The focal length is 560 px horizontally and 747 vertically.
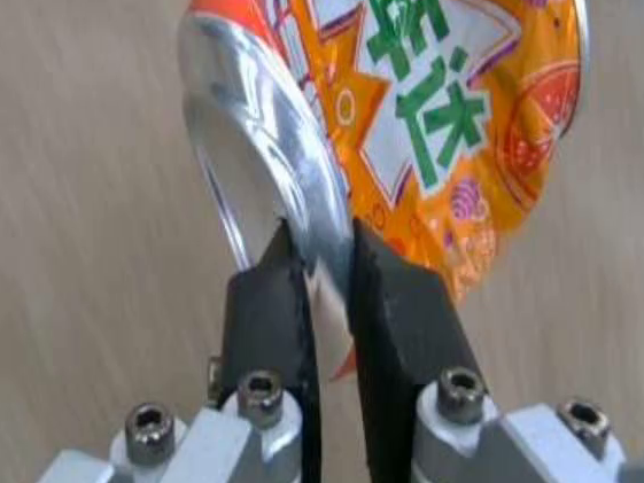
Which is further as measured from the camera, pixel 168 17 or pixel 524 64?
pixel 168 17

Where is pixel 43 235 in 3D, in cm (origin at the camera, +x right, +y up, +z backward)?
(-15.5, 0.3, -29.8)

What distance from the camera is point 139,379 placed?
0.27m

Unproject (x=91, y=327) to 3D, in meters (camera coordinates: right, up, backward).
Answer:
(-0.118, -0.033, -0.276)

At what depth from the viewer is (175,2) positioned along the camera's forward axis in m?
0.45

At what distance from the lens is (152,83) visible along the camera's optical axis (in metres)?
0.39

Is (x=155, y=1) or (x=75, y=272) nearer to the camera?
(x=75, y=272)

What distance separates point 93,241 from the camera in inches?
12.00

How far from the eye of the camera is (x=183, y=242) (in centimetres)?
32.0

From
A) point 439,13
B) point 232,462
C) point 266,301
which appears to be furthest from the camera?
point 439,13

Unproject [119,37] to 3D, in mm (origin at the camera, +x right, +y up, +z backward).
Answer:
(-151, 114, -407)

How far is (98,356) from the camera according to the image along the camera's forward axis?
0.884 ft

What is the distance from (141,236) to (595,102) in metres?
0.41

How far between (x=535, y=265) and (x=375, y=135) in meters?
0.26

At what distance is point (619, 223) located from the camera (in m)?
0.43

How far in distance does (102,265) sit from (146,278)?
2.4 centimetres

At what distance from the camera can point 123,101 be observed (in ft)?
1.22

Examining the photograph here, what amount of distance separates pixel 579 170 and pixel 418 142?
1.110ft

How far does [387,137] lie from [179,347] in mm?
165

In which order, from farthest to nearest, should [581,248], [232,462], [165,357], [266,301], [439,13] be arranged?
[581,248] → [165,357] → [439,13] → [266,301] → [232,462]

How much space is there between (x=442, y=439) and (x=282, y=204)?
6.2 centimetres

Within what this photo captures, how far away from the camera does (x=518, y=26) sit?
165 mm
